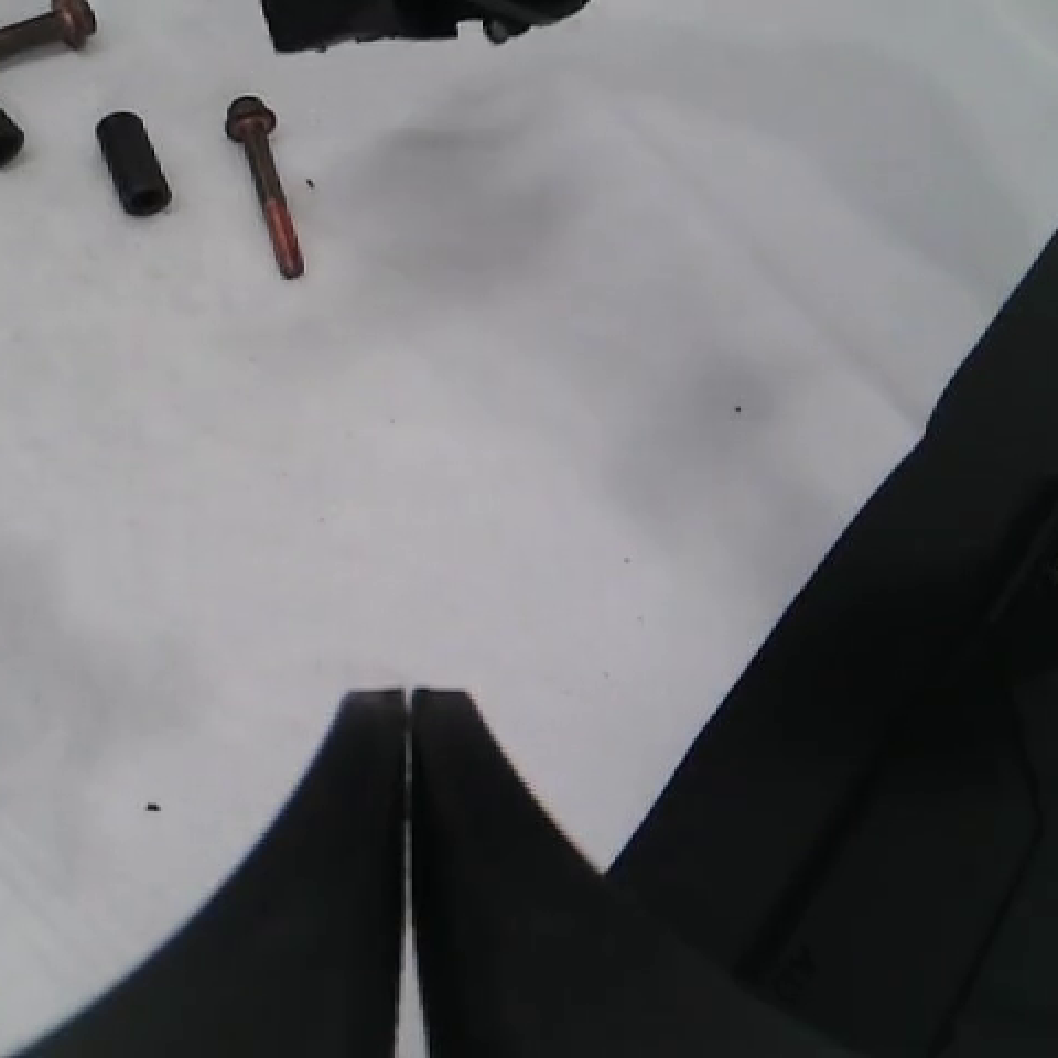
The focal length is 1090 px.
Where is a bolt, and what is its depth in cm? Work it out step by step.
Pixel: (250, 122)
Edge pixels: (240, 98), (303, 260)
Apparent size = √((303 - 240)² + (260 - 98)²) = 174 px
Actual size ≈ 7.2 cm
Depth = focal length · actual size / apparent size = 1090 · 7.2 / 174 = 45.1 cm
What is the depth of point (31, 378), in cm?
37.0
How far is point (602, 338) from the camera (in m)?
0.48
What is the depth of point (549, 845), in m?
0.08
